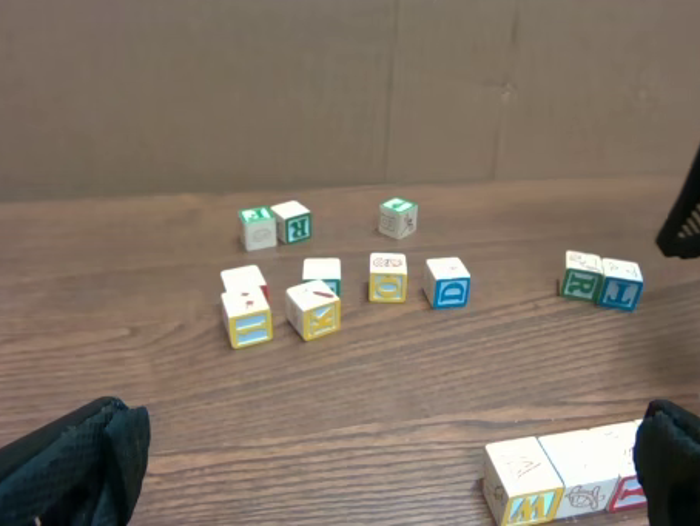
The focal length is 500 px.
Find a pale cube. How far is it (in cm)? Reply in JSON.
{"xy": [523, 486], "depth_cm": 24.3}
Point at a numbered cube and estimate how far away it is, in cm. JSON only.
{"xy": [444, 276], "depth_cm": 40.4}
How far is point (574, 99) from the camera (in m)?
0.644
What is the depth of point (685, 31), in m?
0.625
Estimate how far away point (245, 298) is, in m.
0.366
